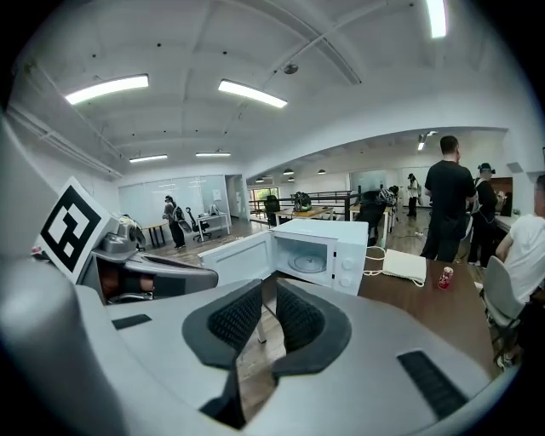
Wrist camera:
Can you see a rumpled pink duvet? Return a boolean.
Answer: false
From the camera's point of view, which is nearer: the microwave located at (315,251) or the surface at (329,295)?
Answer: I'd say the surface at (329,295).
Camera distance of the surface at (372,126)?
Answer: It's 1.73 m away.
